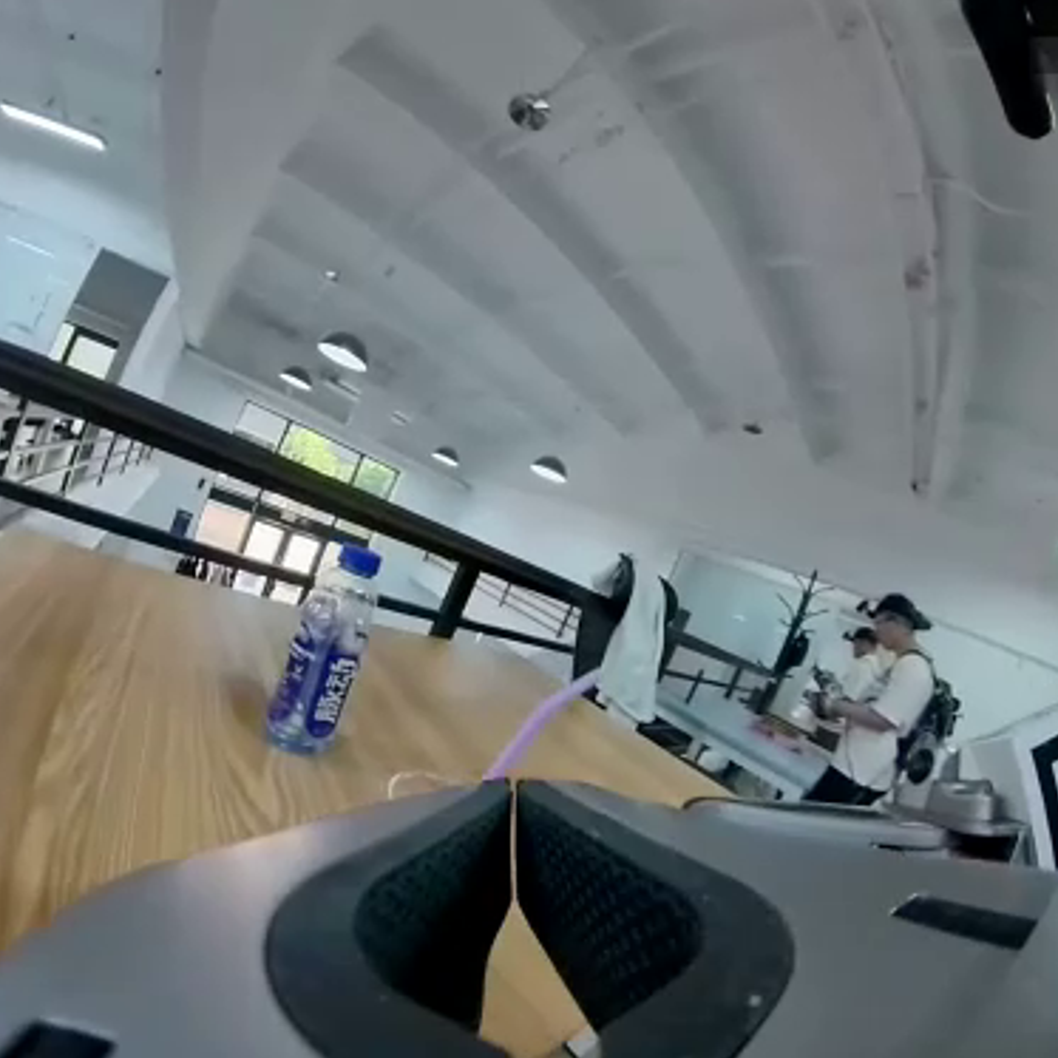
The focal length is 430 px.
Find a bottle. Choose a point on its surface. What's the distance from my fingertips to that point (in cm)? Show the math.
Where the fingertips would meet: pixel (537, 776), depth ≈ 11.0 cm
Bottle: pixel (319, 650), depth ≈ 37.2 cm
Forward = object depth − fingertip depth = 37.2 − 11.0 = 26.2 cm
Right of the fingertips ≈ -18.1 cm
Down from the fingertips ≈ 1.2 cm
Total distance = √(forward² + right² + down²) = √(26.2² + (-18.1)² + 1.2²) = 31.9 cm
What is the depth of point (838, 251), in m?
2.02
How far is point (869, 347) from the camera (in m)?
2.63
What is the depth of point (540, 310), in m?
4.33
